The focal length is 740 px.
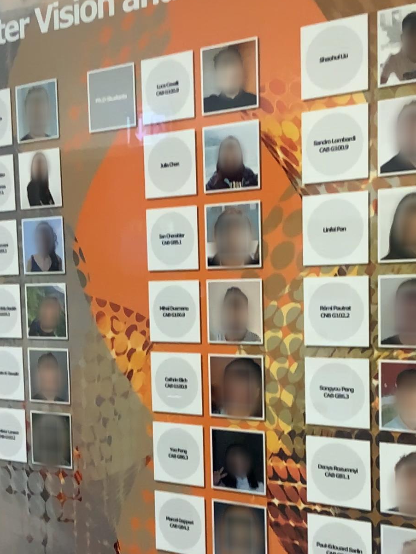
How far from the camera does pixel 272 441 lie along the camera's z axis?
0.83 m

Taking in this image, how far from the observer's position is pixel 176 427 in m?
0.90

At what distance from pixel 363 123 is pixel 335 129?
0.03m

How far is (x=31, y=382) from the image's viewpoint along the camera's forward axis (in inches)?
40.7

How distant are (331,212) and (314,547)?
0.37 m

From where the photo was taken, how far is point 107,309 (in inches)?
37.5

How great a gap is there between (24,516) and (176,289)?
42 centimetres

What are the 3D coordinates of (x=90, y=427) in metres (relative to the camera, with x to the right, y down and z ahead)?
(-0.16, 0.20, 0.97)

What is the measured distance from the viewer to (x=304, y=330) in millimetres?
803

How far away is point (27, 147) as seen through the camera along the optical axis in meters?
1.03

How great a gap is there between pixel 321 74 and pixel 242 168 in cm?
13

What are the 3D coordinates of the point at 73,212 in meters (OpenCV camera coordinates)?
(-0.18, -0.08, 0.98)

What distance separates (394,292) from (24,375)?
548 mm

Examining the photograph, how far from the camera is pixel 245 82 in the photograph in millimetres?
843

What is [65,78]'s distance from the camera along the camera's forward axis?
0.99 m

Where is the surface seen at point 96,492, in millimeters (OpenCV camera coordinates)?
(-148, 286, 970)

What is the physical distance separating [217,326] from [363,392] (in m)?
0.19

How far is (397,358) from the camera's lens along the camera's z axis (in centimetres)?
75
